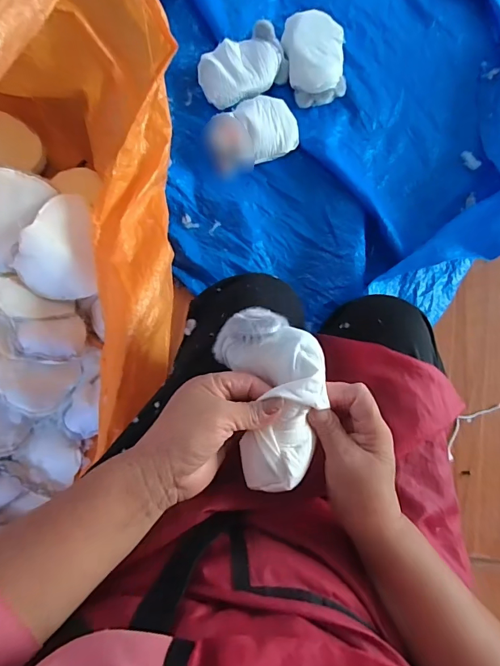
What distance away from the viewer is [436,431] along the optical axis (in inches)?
16.43

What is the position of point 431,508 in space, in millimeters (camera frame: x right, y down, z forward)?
(178, 173, 402)

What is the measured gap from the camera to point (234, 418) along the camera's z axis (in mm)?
320

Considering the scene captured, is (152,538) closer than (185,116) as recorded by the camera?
Yes

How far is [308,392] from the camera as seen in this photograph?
13.04 inches

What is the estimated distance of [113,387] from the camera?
58.1 centimetres

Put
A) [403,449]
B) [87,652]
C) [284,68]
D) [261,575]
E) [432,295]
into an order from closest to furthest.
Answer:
[87,652] → [261,575] → [403,449] → [432,295] → [284,68]

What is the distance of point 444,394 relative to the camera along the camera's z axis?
43.1 cm

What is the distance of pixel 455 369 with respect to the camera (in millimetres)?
806

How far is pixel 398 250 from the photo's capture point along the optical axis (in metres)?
0.78

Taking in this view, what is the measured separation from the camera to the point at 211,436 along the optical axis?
311 mm

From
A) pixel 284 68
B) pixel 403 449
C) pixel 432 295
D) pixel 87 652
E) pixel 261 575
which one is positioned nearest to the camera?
pixel 87 652

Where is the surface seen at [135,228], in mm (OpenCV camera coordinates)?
(-190, -174, 696)

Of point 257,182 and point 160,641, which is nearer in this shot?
point 160,641

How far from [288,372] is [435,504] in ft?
0.71

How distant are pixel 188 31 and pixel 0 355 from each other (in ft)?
2.52

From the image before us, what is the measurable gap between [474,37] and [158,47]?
2.273 feet

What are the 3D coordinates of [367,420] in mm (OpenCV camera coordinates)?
(98, 73, 341)

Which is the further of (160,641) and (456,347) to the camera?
(456,347)

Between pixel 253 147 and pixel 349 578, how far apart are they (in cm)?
75.9

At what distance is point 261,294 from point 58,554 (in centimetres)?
30.5

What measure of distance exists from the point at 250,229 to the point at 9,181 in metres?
0.42

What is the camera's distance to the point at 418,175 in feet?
2.78
